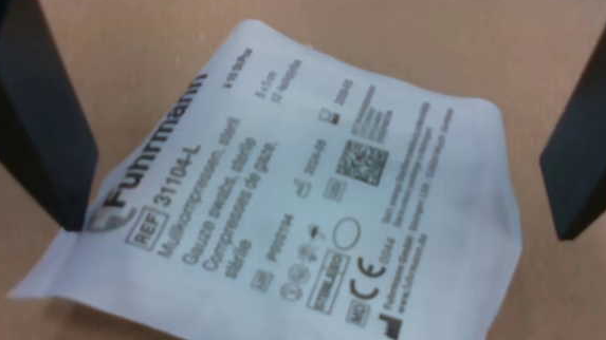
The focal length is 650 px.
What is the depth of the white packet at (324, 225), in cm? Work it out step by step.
True size: about 7.3 cm
Opposite edges: (129, 157), (505, 289)
Size in the image = sqrt((505 - 129)^2 + (289 - 157)^2) = 398 px
Depth = focal length * true size / size in the image = 650 * 7.3 / 398 = 11.9 cm
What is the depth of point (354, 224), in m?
0.116
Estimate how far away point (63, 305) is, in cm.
12.8
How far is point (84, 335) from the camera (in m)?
0.125
